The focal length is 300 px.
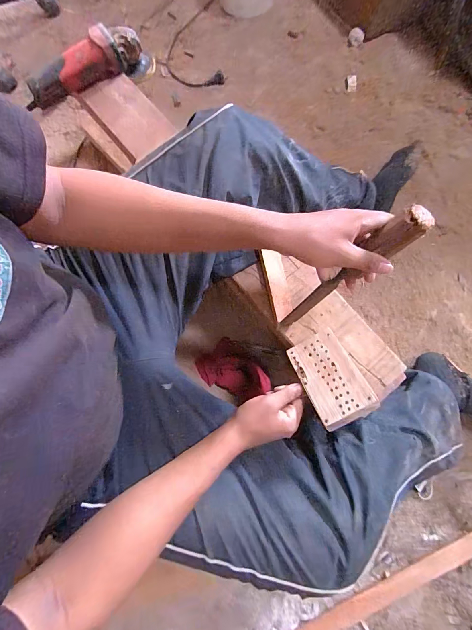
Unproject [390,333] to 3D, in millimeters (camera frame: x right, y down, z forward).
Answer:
(373, 45, 733)

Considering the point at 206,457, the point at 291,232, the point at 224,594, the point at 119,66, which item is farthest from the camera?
the point at 119,66

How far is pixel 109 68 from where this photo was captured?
2.214 ft

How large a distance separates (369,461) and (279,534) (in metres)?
0.195

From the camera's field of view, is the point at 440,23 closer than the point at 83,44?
No

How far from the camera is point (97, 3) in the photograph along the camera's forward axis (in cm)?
103.7

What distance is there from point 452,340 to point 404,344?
0.117 m

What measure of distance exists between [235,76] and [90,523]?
3.582ft

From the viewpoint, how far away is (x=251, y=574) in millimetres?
396

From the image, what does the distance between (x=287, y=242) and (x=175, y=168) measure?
23.8 centimetres

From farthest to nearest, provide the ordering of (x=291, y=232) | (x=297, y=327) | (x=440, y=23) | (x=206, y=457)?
(x=440, y=23) > (x=297, y=327) > (x=206, y=457) > (x=291, y=232)

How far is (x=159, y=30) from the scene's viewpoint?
992mm

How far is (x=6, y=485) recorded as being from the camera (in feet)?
0.699

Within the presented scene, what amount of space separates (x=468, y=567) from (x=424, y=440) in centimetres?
33.0

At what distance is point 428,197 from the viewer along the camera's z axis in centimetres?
79.6

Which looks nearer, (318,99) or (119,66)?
(119,66)

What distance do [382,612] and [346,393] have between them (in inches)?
22.48

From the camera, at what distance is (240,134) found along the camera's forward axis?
1.456 feet

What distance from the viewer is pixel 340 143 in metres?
0.843

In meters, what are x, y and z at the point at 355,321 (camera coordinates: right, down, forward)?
(0.198, 0.010, 0.504)

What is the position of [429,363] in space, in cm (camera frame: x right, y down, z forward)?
(42.5, 10.5, 66.5)

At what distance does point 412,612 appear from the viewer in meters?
0.613

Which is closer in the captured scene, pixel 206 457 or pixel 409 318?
pixel 206 457
